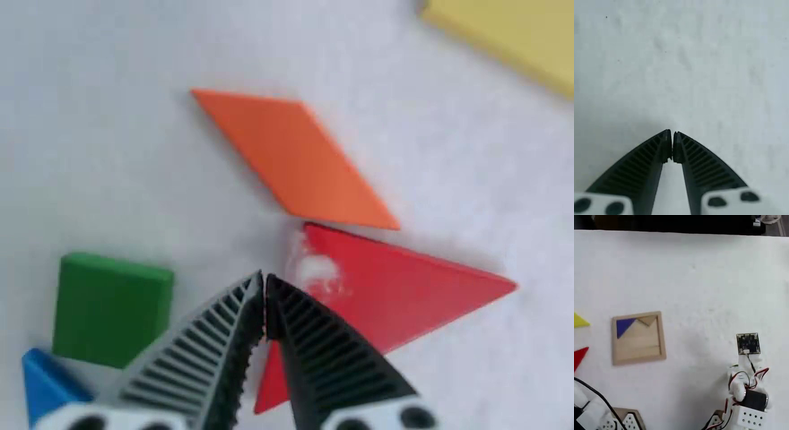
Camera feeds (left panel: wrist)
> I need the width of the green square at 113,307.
3.6 centimetres.
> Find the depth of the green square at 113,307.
13.3 centimetres.
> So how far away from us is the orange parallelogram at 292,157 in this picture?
12.5 centimetres.
